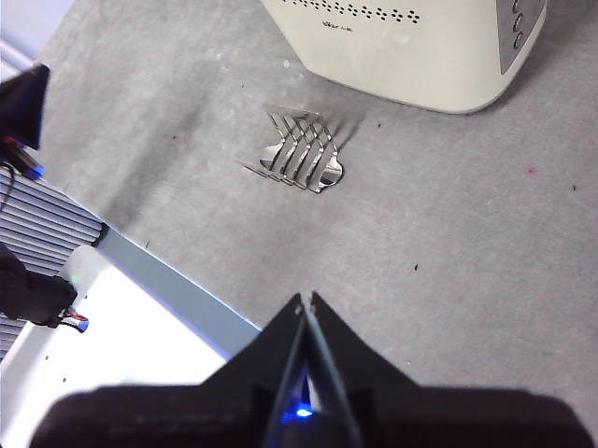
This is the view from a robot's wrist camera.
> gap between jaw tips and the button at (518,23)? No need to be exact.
Close to 34 centimeters.
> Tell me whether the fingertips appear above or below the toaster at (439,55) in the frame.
The fingertips appear below the toaster at (439,55) in the frame.
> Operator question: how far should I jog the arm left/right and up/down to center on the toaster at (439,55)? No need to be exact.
11 centimeters right and 7 centimeters up, then it's aligned.
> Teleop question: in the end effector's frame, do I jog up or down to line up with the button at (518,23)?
In the tool frame, pointing straight at the button at (518,23) requires the gripper to move up.
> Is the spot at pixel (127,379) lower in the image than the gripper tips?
Yes.
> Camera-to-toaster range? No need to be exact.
It's roughly 34 centimeters from the lens.
